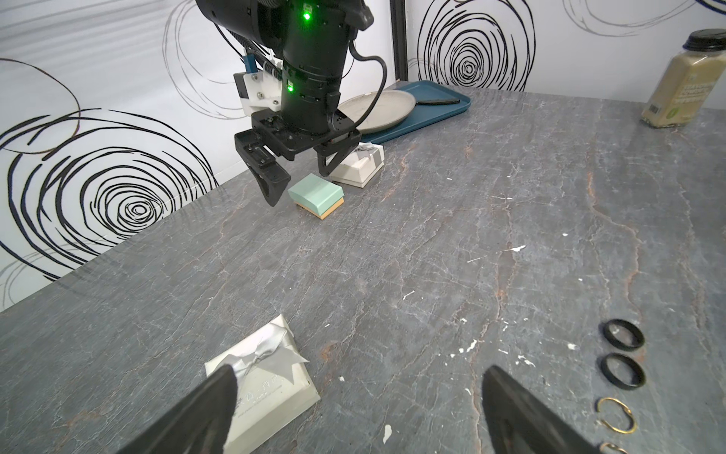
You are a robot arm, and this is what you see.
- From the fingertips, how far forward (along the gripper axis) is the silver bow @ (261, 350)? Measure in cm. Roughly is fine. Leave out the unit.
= 9
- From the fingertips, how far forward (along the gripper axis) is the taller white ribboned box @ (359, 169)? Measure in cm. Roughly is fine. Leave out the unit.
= 34
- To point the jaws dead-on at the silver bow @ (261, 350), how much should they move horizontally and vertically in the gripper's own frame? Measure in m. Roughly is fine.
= left 0.08, then down 0.10
